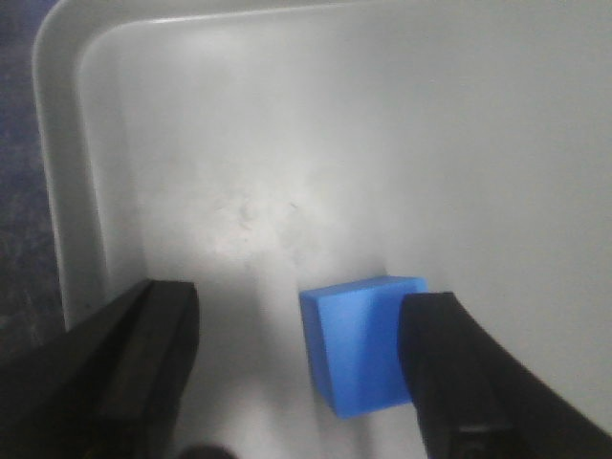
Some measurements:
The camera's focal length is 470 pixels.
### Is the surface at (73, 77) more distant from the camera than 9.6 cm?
Yep

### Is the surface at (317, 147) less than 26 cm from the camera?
Yep

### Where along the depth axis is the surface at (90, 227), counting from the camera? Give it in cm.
Approx. 16.0 cm

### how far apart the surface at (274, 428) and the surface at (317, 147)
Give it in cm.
Approx. 9.9 cm

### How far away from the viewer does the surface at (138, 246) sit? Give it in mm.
Approx. 163 mm

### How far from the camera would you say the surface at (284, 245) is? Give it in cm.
Approx. 16.9 cm

